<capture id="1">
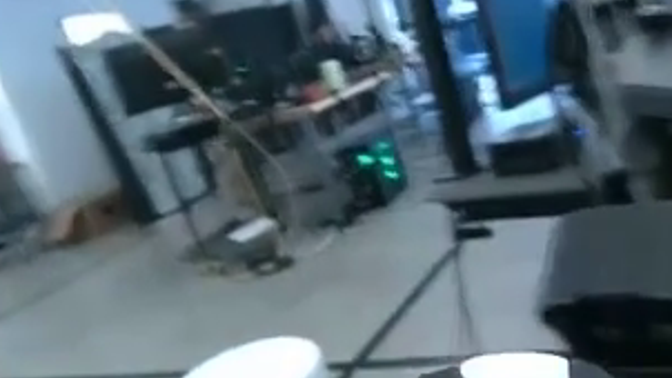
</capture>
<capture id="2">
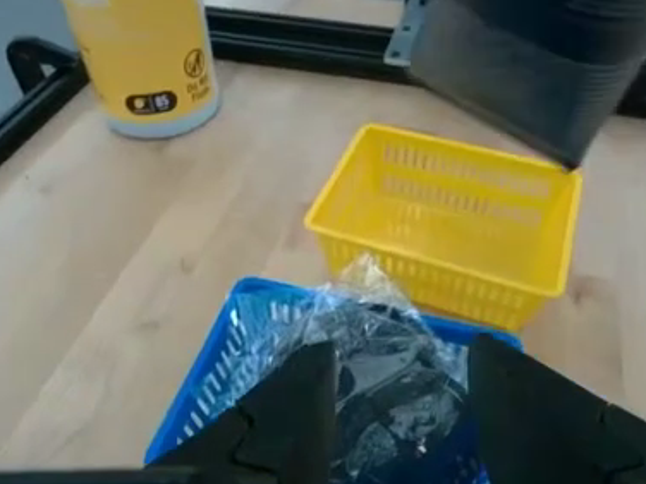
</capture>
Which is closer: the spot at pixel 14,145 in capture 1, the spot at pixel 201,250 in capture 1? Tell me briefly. Going with the spot at pixel 201,250 in capture 1.
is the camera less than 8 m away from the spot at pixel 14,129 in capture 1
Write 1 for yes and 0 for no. 1
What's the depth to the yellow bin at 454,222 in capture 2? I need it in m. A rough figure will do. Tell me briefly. About 0.4 m.
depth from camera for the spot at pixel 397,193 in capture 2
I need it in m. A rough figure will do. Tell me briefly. I'd say 0.4 m.
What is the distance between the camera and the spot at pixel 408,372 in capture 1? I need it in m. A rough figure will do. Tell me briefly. Close to 2.8 m.
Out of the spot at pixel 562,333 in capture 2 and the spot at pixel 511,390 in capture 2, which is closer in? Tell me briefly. The nearer one is the spot at pixel 511,390 in capture 2.
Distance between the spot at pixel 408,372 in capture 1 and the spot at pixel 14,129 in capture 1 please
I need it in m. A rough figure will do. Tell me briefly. I'd say 4.6 m.
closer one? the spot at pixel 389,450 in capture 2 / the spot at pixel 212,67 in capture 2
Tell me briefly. Going with the spot at pixel 389,450 in capture 2.
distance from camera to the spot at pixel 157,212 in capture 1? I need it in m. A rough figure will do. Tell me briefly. I'd estimate 6.3 m.
